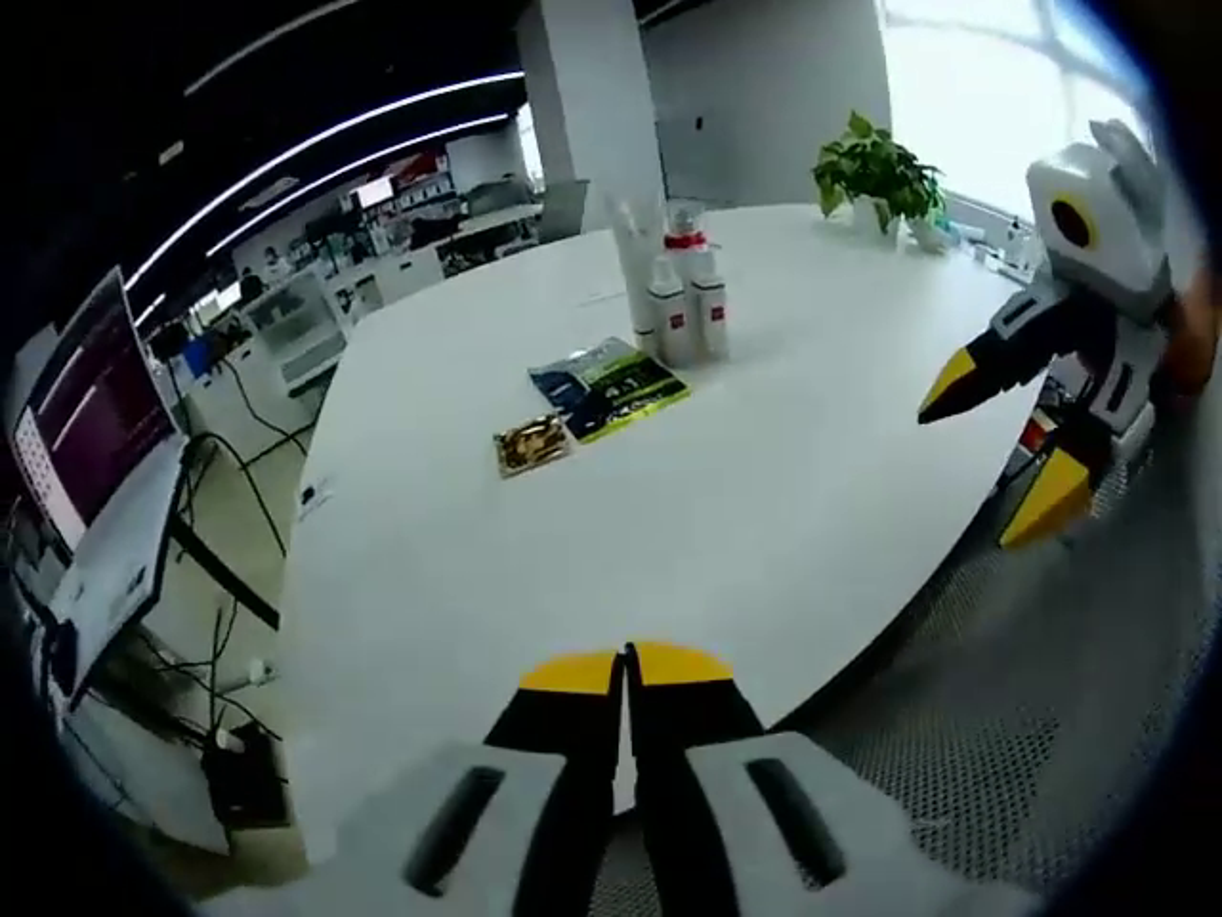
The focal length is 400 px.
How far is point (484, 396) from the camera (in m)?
0.431
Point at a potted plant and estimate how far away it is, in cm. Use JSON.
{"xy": [867, 170], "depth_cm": 66.4}
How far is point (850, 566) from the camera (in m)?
0.216
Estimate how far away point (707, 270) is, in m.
0.351
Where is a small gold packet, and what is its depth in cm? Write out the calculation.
Position in the image: (531, 444)
Edges: (498, 457), (564, 432)
Size in the image = √((564 − 498)² + (457 − 432)²) = 71 px
Actual size ≈ 6.3 cm
Depth = focal length × actual size ÷ size in the image = 400 × 6.3 ÷ 71 = 35.5 cm
